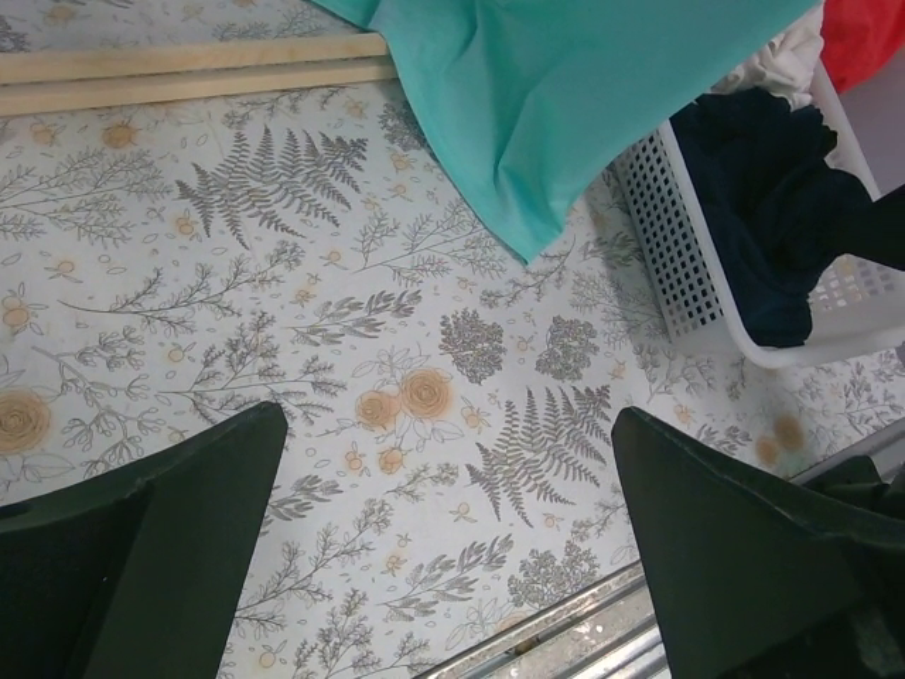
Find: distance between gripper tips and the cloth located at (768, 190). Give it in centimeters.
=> About 42 centimeters
